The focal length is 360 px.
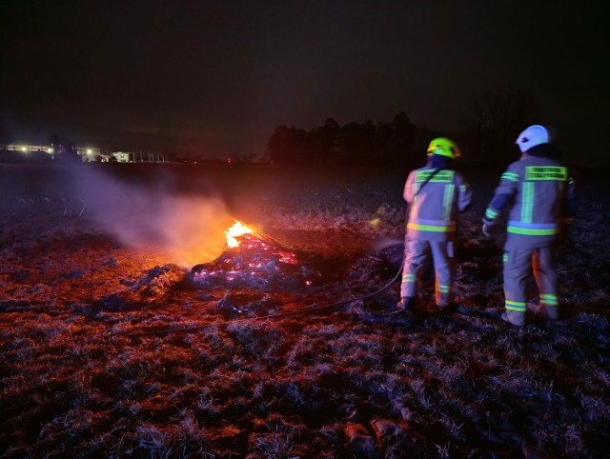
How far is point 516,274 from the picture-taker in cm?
430

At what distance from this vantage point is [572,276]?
6074 millimetres

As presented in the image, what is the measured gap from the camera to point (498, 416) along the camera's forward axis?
300cm

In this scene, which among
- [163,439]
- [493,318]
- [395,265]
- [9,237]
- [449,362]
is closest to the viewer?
[163,439]

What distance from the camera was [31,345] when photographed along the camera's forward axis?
4.16 m

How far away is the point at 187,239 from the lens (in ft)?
32.1

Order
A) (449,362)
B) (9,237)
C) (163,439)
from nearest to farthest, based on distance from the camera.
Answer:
(163,439)
(449,362)
(9,237)

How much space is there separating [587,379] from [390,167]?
1629 inches

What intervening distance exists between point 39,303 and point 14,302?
0.36m

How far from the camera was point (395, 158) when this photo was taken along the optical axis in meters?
52.2

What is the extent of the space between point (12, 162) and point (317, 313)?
39383mm

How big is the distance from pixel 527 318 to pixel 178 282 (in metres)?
5.42

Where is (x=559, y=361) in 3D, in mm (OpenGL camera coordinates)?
(2569, -1335, -3680)

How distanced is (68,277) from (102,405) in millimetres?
4519

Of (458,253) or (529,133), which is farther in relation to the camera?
(458,253)

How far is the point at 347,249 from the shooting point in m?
8.78

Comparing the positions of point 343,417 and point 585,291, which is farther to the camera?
point 585,291

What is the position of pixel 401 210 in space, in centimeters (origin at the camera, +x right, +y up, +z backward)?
(357, 69, -1345)

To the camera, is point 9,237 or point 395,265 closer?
point 395,265

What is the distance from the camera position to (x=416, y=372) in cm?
355

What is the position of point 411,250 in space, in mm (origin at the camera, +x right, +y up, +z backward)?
(1424, -287, -4875)

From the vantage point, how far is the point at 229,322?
185 inches

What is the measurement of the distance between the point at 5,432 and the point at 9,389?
581 millimetres
